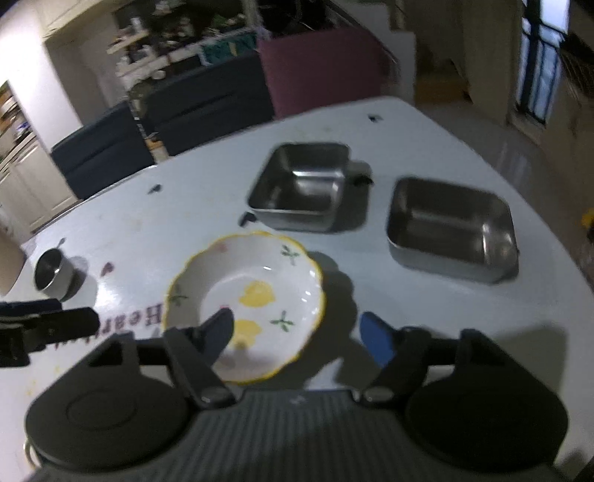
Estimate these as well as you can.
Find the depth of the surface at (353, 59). 55.8 inches.
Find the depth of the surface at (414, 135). 16.5 inches.
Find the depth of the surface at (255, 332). 10.0 inches.
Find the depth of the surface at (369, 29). 55.1 inches.
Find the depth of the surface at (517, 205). 11.5 inches.
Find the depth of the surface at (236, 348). 9.6 inches.
